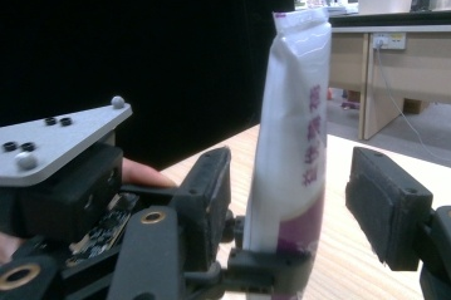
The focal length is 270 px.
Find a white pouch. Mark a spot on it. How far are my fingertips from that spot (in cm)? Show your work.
Where the fingertips would meet: at (287, 165), depth ~ 11.2 cm
White pouch: at (285, 202), depth ~ 11.2 cm
Forward = object depth - fingertip depth = 11.2 - 11.2 = 0.0 cm
Right of the fingertips ~ -0.1 cm
Down from the fingertips ~ 1.5 cm
Distance = sqrt(forward**2 + right**2 + down**2) = sqrt(0.0**2 + (-0.1)**2 + 1.5**2) = 1.5 cm
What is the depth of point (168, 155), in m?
1.316
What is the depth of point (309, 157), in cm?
10.6
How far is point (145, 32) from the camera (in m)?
1.086
